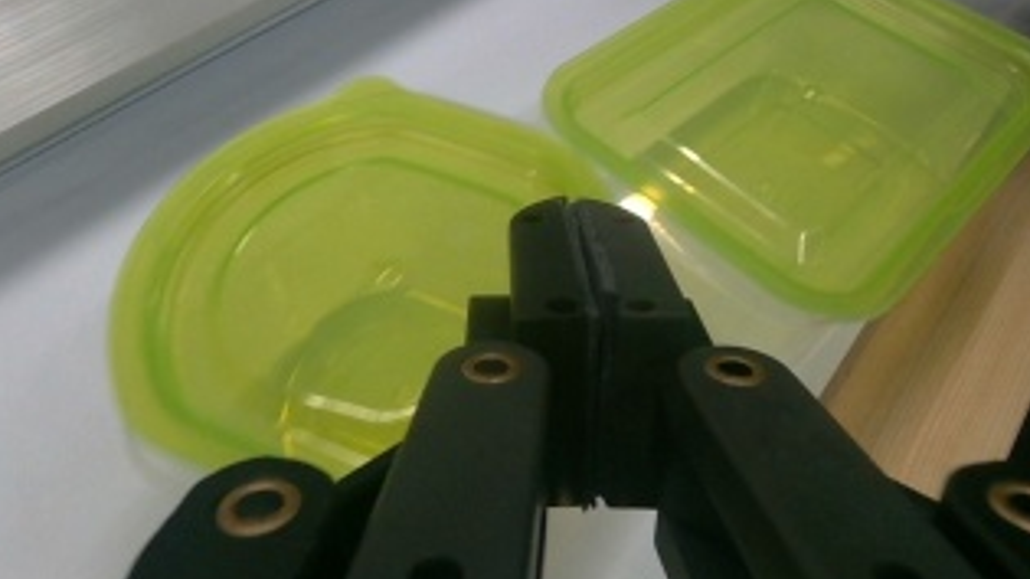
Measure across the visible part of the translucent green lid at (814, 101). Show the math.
True size ≈ 14.9 cm
Endpoints: (678, 1), (967, 214)
Apparent size = √((967 − 678)² + (214 − 1)²) = 359 px
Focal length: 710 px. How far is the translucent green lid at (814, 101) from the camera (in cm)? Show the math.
Distance = focal length × true size ÷ apparent size = 710 × 14.9 ÷ 359 = 29.5 cm
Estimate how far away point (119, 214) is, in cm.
23.2
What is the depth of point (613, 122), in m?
0.27
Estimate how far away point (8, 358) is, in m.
0.20
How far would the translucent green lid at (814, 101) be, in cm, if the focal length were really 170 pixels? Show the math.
Distance = focal length × true size ÷ apparent size = 170 × 14.9 ÷ 359 = 7.1 cm
